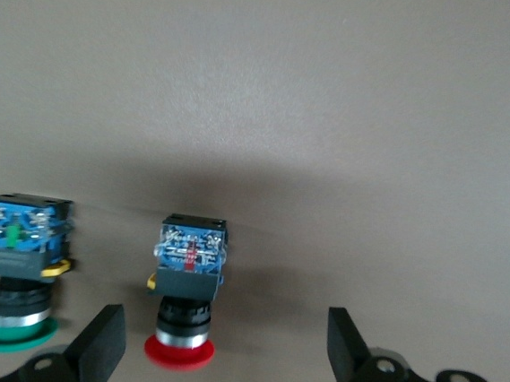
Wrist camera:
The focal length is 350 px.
Range to the green button at [18, 277] in inches? Answer in a sentence. -> It's about 6.7 in away.
How far are you from the red button at [188, 287]? Measure from the fingertips. Give it in inches. Tell me briefly. -> Looks like 1.1 in.
Q: lateral offset of the green button at [18, 277] from the end effector's fingertips. Give it in inches. Tell me briefly. -> Looks like 4.2 in to the left.
camera view, up or down, to get the fingers pointed at the green button at [18, 277]
Answer in a sentence. -> Go up.
